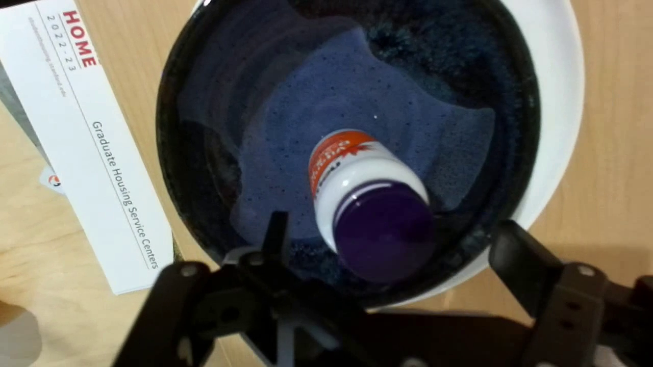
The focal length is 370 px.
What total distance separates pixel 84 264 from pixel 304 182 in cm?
20.7

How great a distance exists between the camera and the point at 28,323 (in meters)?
0.317

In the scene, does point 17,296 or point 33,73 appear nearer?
point 33,73

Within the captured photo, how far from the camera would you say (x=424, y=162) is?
9.31 inches

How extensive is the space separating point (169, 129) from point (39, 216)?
0.581 ft

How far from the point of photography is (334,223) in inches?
5.98

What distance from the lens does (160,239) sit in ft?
0.980

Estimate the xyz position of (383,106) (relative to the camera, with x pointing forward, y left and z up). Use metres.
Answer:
(0.230, -0.035, 0.049)

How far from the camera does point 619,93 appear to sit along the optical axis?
267 mm

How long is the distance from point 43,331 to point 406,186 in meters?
0.347

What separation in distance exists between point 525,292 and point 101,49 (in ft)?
0.825

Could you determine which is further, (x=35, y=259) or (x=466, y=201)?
(x=35, y=259)

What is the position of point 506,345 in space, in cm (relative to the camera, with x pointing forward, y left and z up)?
(8.6, -4.1, -3.7)

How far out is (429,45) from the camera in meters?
0.212

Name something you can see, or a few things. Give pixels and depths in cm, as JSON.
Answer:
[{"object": "bottle", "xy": [365, 171], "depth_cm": 15.9}]

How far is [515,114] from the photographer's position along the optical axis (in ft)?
0.695

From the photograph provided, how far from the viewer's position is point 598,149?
0.915 feet
